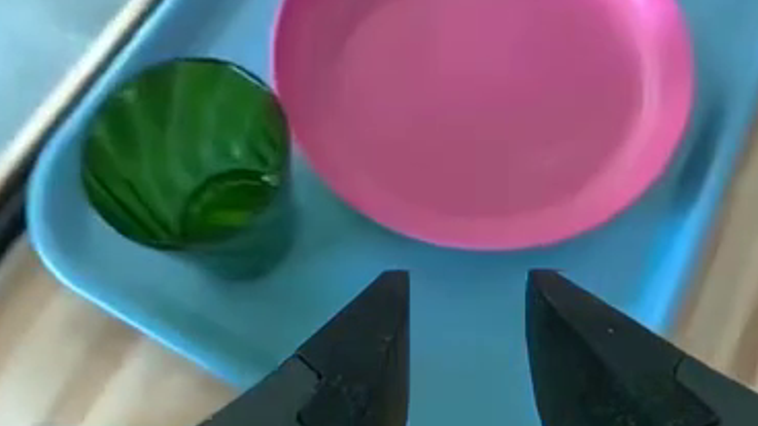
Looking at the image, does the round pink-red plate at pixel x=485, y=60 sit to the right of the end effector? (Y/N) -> Y
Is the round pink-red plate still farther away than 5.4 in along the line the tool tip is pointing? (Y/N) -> Y
